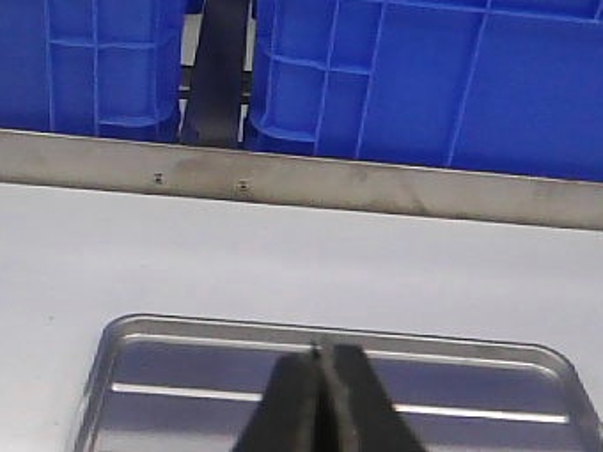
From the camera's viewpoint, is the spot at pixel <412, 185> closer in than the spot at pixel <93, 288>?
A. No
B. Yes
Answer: A. No
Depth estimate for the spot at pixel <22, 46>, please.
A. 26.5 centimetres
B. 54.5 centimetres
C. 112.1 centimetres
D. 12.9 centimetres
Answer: B. 54.5 centimetres
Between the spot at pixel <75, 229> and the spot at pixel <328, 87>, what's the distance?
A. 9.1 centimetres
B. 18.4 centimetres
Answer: B. 18.4 centimetres
